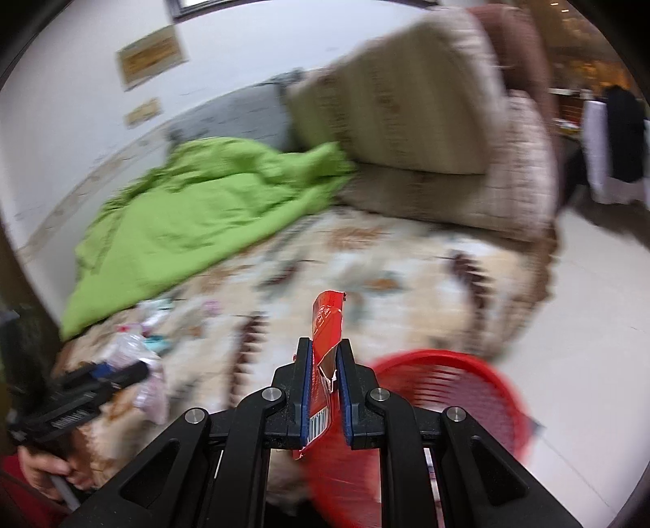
Estimate the true distance between point x=267, y=273 and point x=255, y=318. Give it in centimetres. A rough figure will do. -> 15 cm
Give me the depth of point x=255, y=318. Give it in centimetres. A rough figure will do. -> 42 cm
How far into the scene is point x=418, y=336, counting from the camera? Give it in centimetres. A rough figure will do. -> 29 cm
What's the z-distance of point x=403, y=245 from the camera? Give it in centimetres. A rough figure will do. -> 45 cm
